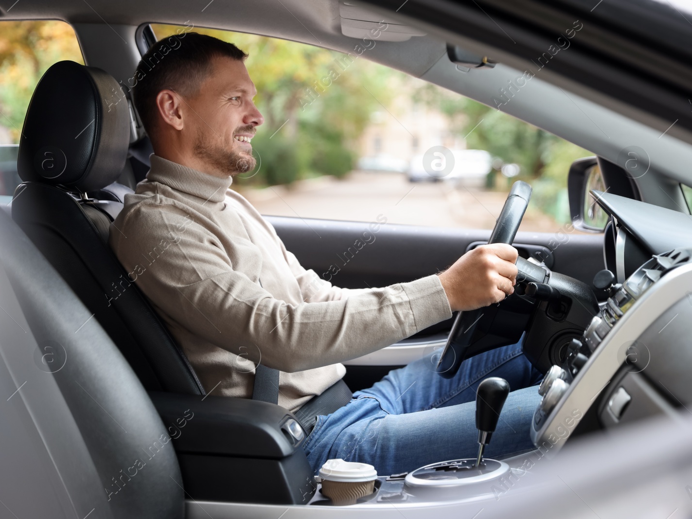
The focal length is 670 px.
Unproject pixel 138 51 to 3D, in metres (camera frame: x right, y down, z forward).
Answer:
(-0.68, -0.68, 2.19)

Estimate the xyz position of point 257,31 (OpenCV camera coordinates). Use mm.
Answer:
(-270, -699, 2047)

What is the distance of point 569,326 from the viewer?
55.0 inches

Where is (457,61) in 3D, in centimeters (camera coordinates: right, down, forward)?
(26, -46, 154)

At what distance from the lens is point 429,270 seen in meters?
2.29

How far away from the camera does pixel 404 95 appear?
746 inches

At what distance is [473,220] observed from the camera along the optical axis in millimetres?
9777

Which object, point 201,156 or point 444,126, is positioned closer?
point 201,156

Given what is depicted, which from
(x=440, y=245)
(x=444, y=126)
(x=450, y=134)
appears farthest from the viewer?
(x=444, y=126)

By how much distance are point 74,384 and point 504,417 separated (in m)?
0.80

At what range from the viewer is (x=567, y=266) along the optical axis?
84.2 inches

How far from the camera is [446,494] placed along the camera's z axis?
116 cm

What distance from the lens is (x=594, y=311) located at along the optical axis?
1387mm

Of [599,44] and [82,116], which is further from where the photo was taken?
[82,116]

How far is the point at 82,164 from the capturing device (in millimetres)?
1389

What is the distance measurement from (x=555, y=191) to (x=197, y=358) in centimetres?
710

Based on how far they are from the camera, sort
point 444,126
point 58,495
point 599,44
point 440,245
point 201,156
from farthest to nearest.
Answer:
point 444,126, point 440,245, point 201,156, point 58,495, point 599,44

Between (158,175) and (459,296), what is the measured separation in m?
0.77

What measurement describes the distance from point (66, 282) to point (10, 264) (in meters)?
0.26

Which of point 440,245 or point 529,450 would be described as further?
point 440,245

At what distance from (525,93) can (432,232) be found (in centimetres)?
82

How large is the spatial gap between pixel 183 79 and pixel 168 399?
2.51ft

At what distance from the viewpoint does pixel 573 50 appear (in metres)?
0.58
